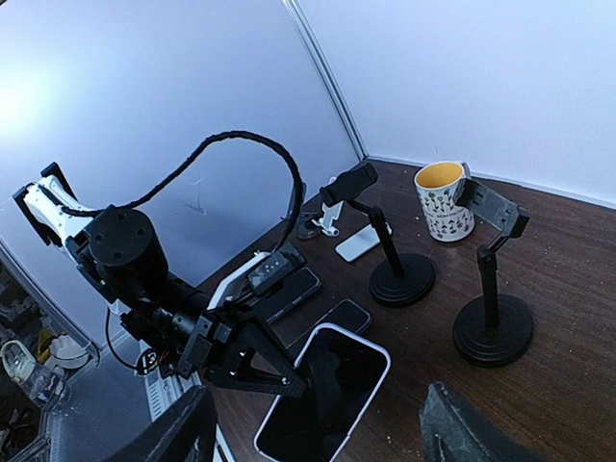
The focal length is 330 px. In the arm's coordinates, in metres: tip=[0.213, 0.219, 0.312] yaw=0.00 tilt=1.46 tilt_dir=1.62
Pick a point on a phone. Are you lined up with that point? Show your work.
Phone: at (326, 390)
Spot straight below the gripper: below the picture
Gap right in the picture ~ -0.057 m
Gap up in the picture ~ 0.104 m
Picture right, in the arm's axes = (cos(yaw), sin(yaw)) = (cos(0.00), sin(0.00)) = (1.000, 0.000)
Picture up, in the arm's axes = (-sin(yaw), cos(yaw)) = (0.000, 1.000)
Move = gap right * picture right + gap up * picture up = -0.057 * (1.000, 0.000) + 0.104 * (0.000, 1.000) = (-0.057, 0.104) m
Goal = tip + move = (0.213, 0.219) + (-0.057, 0.104) = (0.156, 0.323) m
Length of the move = sqrt((-0.057)**2 + 0.104**2) = 0.119 m
Lined up (within 0.02 m)? 0.119 >= 0.02, so no
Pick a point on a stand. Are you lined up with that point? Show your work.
Stand: at (494, 326)
Spot straight below the gripper: below the picture
Gap right in the picture ~ 0.129 m
Gap up in the picture ~ 0.195 m
Picture right, in the arm's axes = (cos(yaw), sin(yaw)) = (cos(0.00), sin(0.00)) = (1.000, 0.000)
Picture up, in the arm's axes = (-sin(yaw), cos(yaw)) = (0.000, 1.000)
Move = gap right * picture right + gap up * picture up = 0.129 * (1.000, 0.000) + 0.195 * (0.000, 1.000) = (0.129, 0.195) m
Goal = tip + move = (0.213, 0.219) + (0.129, 0.195) = (0.342, 0.414) m
Length of the move = sqrt(0.129**2 + 0.195**2) = 0.234 m
Lined up (within 0.02 m)? 0.234 >= 0.02, so no
